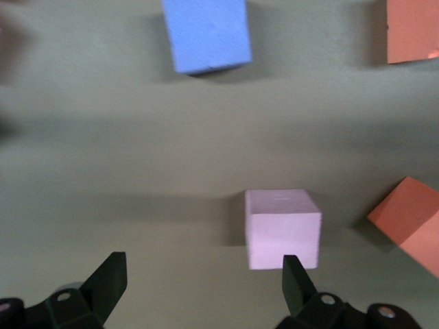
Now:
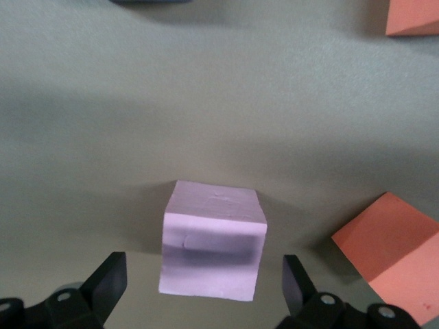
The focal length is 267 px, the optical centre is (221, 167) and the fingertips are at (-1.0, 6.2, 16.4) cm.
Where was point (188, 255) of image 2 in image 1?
[269, 241]
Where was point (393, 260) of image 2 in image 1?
[416, 227]
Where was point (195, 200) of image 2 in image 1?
[266, 203]
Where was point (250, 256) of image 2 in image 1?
[311, 237]
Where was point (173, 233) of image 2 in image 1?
[258, 228]
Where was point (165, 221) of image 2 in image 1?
[252, 220]
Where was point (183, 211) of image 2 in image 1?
[262, 211]
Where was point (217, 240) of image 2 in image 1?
[288, 229]
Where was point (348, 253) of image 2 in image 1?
[382, 227]
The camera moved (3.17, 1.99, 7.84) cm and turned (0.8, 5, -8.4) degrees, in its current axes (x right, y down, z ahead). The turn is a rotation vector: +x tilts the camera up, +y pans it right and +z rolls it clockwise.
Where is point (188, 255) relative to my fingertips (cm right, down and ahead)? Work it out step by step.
Match in image 1: (269, 241)
Lens distortion: small
Corrected for the turn = (269, 241) rotated by (-0.8, -5, 8.4) degrees = (234, 249)
Parallax in x = 234 − 188 = 46 px
Pixels from centre = 234 − 221 = 13 px
Depth = (focal length × move right − pixels from centre × move ahead) / parallax = (267 × 3.17 − 13 × 7.84) / 46 = (846.39 − 101.92) / 46 = 744.47 / 46 = 16.2 cm
Right of the camera = (x − centre x) × depth / focal length = (188 − 221) × 16.2 / 267 = -2.0 cm
Down from the camera = (y − centre y) × depth / focal length = (255 − 167) × 16.2 / 267 = 5.3 cm
Offset = (right, down, depth) − fingertips = (-2.0, 5.3, 16.2) − (-1.0, 6.2, 16.4) = (-1.0, -0.9, -0.2) cm
If I closed now, would that point be between the fingertips? yes
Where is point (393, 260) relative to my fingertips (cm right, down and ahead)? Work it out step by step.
Match in image 1: (416, 227)
Lens distortion: small
Corrected for the turn = (416, 227) rotated by (-0.8, -5, 8.4) degrees = (373, 252)
Parallax in x = 373 − 393 = -20 px
Pixels from centre = 373 − 221 = 152 px
Depth = (focal length × move right − pixels from centre × move ahead) / parallax = (267 × 3.17 − 152 × 7.84) / (-20) = (846.39 − 1191.68) / (-20) = -345.29 / (-20) = 17.3 cm
Right of the camera ≈ 11.3 cm
Down from the camera ≈ 6.1 cm
Offset = (right, down, depth) − fingertips = (11.3, 6.1, 17.3) − (-1.0, 6.2, 16.4) = (12.3, -0.1, 0.9) cm
If I closed now, would that point be between the fingertips? no
